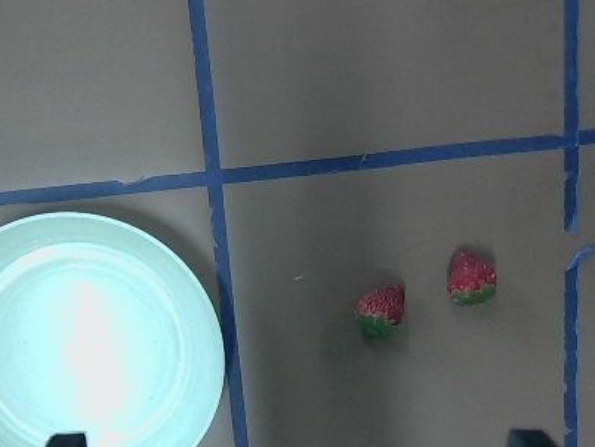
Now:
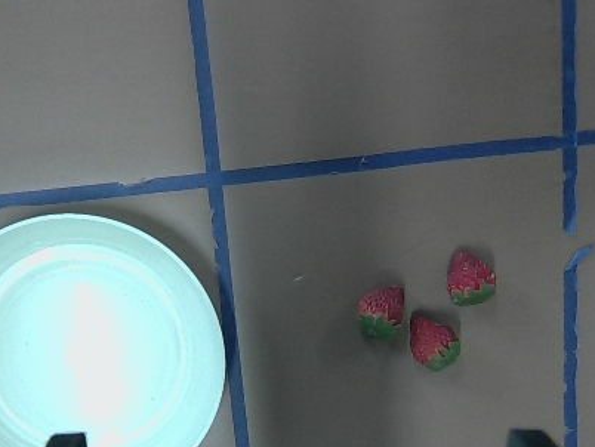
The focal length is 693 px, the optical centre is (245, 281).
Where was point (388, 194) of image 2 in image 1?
[388, 193]
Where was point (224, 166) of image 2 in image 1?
[223, 165]
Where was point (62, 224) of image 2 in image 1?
[61, 222]
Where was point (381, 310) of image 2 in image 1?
[381, 309]
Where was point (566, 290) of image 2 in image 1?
[566, 290]
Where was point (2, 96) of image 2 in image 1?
[0, 94]
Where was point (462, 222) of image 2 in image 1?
[463, 222]
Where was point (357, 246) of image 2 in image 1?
[357, 245]
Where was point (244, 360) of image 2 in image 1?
[244, 359]
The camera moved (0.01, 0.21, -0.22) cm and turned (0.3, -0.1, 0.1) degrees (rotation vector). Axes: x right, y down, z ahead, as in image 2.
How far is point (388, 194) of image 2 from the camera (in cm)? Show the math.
Same point in image 1: (388, 193)
Lens distortion: small
With the camera's turn undone = (388, 193) rotated by (-0.3, 0.1, -0.1) degrees = (389, 196)
Parallax in y = 196 - 194 = 2 px, too small to triangulate
Estimated depth ~ 46.4 cm
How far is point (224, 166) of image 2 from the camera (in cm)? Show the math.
Same point in image 1: (223, 165)
Lens distortion: small
With the camera's turn undone = (223, 165) rotated by (-0.3, 0.1, -0.1) degrees = (224, 169)
Parallax in y = 169 - 166 = 3 px, too small to triangulate
Estimated depth ~ 45.7 cm
